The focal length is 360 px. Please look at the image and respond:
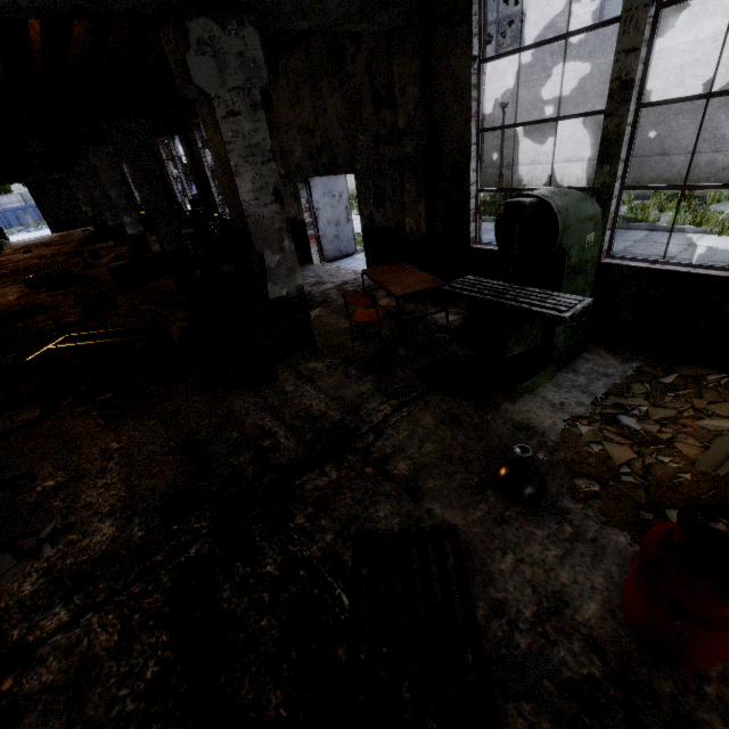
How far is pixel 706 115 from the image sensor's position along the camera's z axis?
397 inches

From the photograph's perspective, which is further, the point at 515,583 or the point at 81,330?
the point at 81,330

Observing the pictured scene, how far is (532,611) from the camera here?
229 cm

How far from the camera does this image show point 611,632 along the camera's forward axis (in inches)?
84.1

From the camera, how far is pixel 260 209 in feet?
14.5

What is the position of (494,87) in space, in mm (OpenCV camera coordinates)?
(5012, -10659, 14008)

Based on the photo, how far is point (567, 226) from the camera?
11.5ft

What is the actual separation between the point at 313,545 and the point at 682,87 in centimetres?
1499

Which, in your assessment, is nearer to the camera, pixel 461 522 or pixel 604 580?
pixel 604 580

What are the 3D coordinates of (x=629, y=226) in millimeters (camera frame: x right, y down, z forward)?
(6783, -3545, 9336)

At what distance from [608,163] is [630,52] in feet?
3.14

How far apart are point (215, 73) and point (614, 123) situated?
4206 millimetres

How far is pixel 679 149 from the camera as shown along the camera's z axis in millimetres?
10773

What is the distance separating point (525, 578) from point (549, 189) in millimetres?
3423

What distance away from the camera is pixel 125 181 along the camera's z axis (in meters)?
27.0

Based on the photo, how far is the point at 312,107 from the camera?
7555mm

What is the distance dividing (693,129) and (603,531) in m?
13.4

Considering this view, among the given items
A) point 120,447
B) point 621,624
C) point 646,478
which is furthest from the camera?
point 120,447

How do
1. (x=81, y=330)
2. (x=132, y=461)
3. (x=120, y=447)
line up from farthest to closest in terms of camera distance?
(x=81, y=330), (x=120, y=447), (x=132, y=461)

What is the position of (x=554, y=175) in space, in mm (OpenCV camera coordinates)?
(7114, -7071, 13672)

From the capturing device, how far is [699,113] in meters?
10.2

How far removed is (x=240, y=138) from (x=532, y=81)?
13.8 meters

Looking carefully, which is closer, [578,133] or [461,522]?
[461,522]
